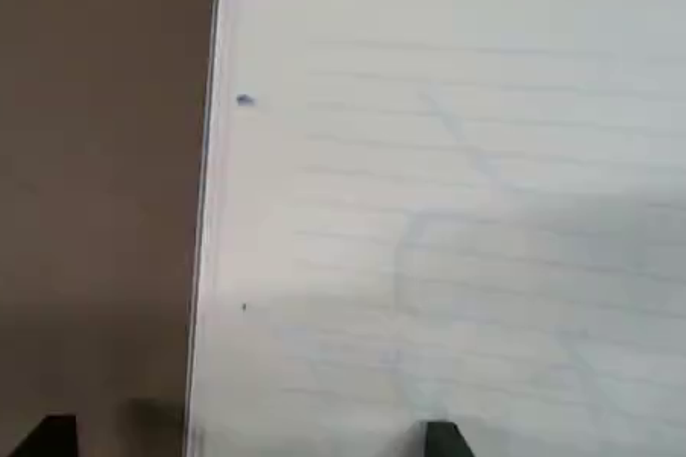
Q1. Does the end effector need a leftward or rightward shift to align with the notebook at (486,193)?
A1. right

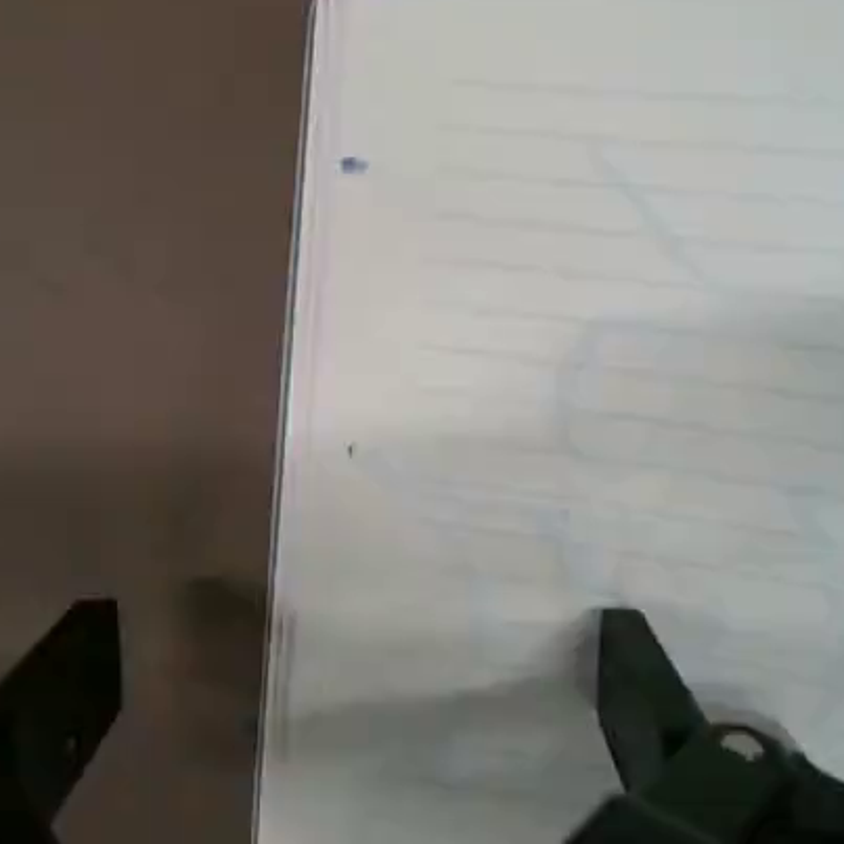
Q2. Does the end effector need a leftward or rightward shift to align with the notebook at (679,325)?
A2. right

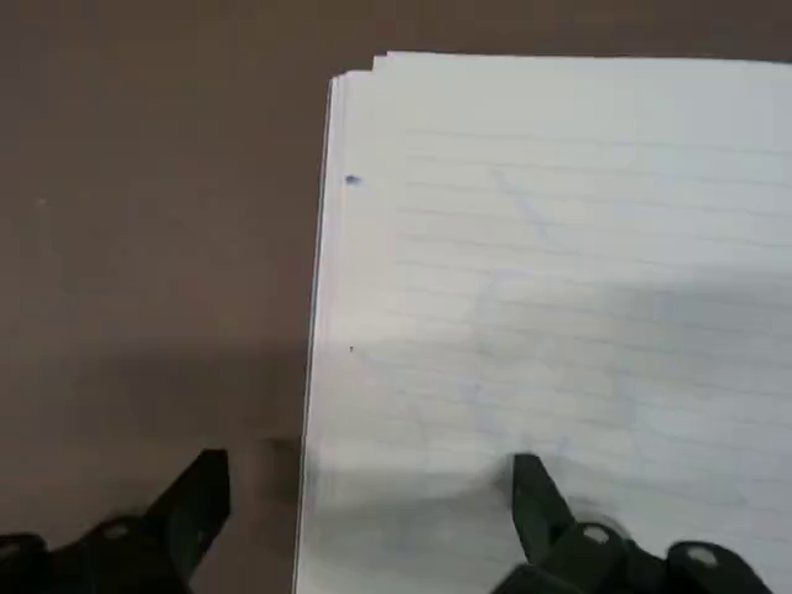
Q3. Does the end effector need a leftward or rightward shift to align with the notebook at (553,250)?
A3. right

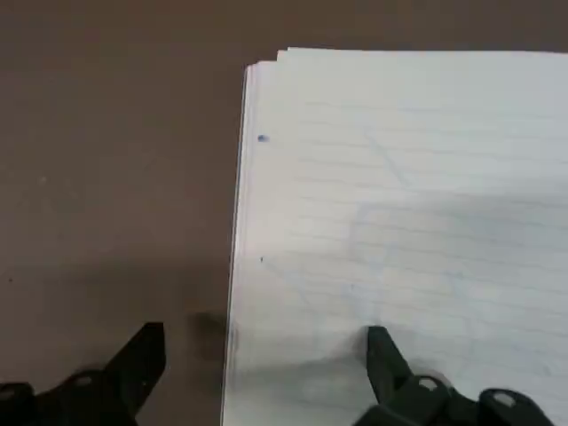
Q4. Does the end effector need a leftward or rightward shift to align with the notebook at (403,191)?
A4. right

